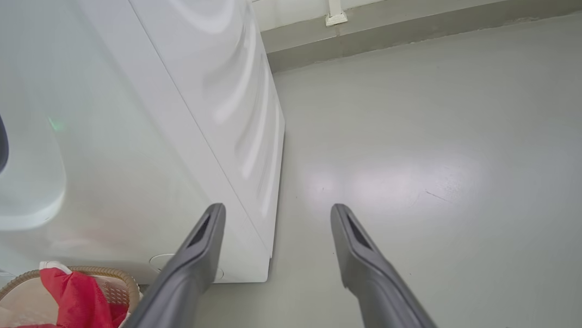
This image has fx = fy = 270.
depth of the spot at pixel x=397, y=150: 61.2 cm
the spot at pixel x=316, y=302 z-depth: 40.4 cm
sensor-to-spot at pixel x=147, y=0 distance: 21.1 cm
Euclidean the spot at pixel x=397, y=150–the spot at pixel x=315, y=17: 76.4 cm
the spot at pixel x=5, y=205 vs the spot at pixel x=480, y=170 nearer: the spot at pixel x=5, y=205
